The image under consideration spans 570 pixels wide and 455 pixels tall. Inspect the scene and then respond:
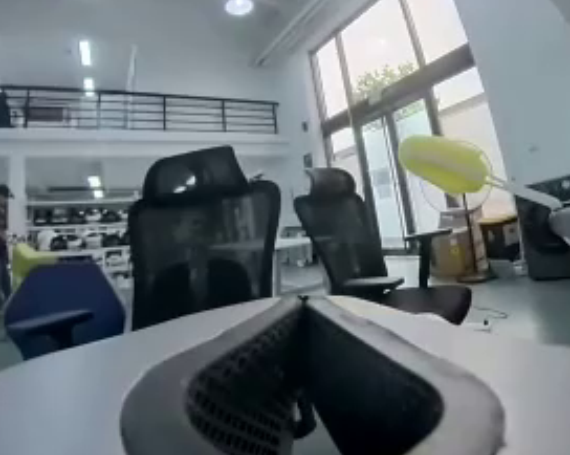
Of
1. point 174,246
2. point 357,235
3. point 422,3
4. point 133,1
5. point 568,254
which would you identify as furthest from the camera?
point 133,1

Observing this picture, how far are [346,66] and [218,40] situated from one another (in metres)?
2.664

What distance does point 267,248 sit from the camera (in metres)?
0.929

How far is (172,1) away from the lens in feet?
13.931

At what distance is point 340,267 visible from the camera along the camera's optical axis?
1407mm

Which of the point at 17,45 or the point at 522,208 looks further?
the point at 17,45

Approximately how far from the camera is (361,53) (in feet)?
15.340

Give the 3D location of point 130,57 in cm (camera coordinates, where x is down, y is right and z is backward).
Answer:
(-286.5, -280.4, -472.4)

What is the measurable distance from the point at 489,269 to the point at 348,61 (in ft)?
13.346

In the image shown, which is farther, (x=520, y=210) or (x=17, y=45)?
(x=17, y=45)

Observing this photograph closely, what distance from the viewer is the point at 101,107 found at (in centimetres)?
480.7

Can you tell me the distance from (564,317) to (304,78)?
18.171 ft

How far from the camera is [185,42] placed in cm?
520.2

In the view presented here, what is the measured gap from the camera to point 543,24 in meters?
2.174

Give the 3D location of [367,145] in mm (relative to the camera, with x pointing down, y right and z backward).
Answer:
(-1344, 1403, -5068)

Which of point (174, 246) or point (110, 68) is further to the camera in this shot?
point (110, 68)

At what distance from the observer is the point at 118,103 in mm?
4912

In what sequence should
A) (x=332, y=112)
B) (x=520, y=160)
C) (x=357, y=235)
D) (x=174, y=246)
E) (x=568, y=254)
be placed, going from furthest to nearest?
(x=332, y=112) > (x=520, y=160) > (x=568, y=254) > (x=357, y=235) > (x=174, y=246)

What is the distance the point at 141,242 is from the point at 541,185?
294.2 centimetres

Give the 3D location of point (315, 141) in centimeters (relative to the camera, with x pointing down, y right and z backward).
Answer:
(-161.9, 57.9, -581.0)

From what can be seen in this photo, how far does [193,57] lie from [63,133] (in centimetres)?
277.5

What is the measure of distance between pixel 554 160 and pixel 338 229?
2734 millimetres

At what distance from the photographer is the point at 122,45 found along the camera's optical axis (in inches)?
178.40
